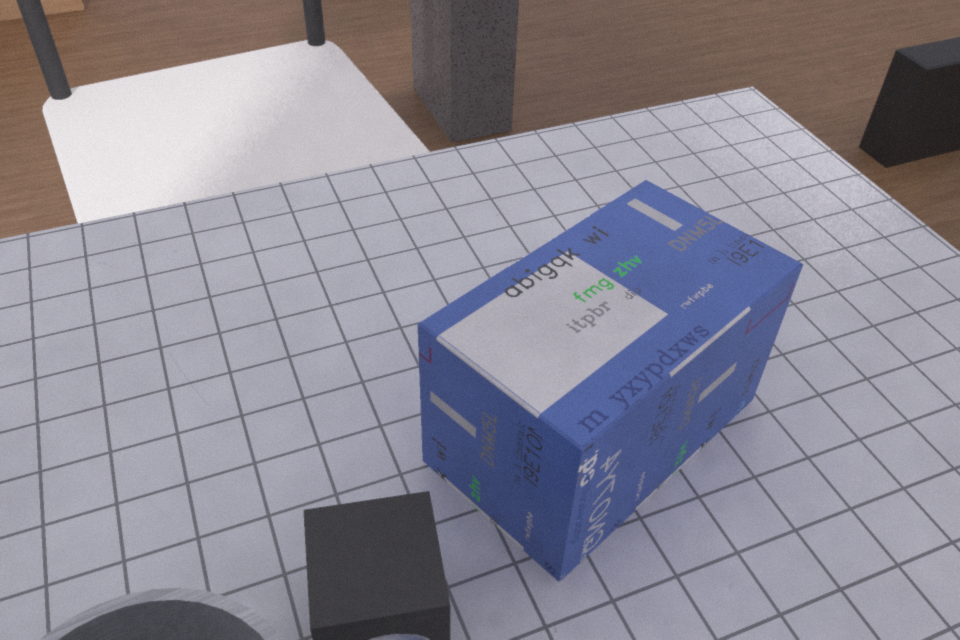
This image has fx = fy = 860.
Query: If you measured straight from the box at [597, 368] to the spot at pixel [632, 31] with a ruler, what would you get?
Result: 234.8 cm
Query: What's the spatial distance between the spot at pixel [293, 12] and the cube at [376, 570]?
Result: 246.0 cm
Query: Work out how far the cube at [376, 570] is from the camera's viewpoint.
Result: 25.5 cm
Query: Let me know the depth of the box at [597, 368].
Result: 26.8 cm
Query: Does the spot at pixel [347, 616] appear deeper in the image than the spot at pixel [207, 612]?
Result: yes
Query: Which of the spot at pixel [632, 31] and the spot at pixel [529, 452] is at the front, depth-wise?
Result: the spot at pixel [529, 452]
